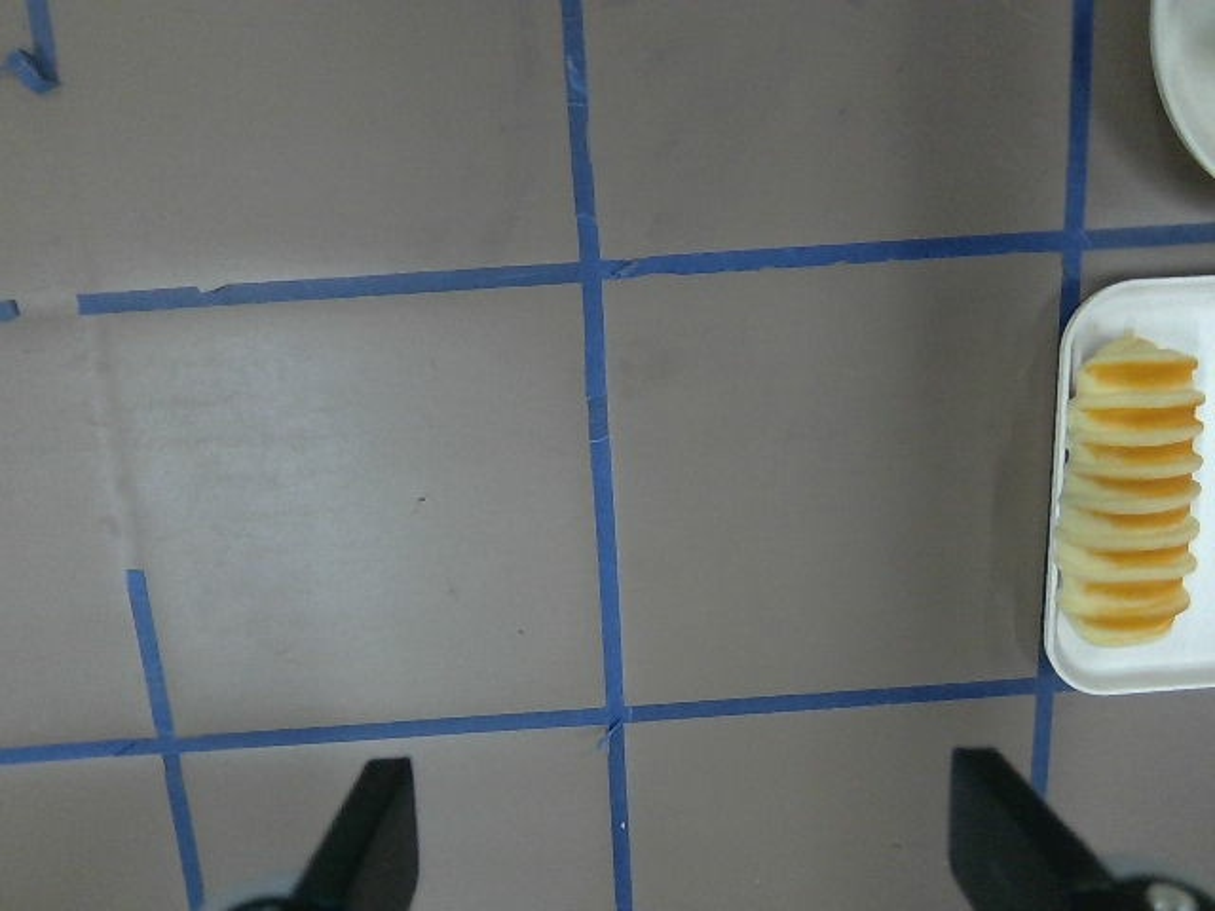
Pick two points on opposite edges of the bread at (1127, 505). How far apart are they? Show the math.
Real span ≈ 15.2 cm
Opposite edges: (1120, 644), (1137, 337)
Apparent span = sqrt((1137 - 1120)^2 + (644 - 337)^2) = 307 px
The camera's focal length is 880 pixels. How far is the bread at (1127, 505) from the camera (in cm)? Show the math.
Distance = focal length * real span / apparent span = 880 * 15.2 / 307 = 43.6 cm
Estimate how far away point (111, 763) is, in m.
0.48
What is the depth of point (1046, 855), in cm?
11.2
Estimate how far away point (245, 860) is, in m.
0.50
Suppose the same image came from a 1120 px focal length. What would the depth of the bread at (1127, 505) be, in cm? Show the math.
Distance = focal length * real span / apparent span = 1120 * 15.2 / 307 = 55.5 cm
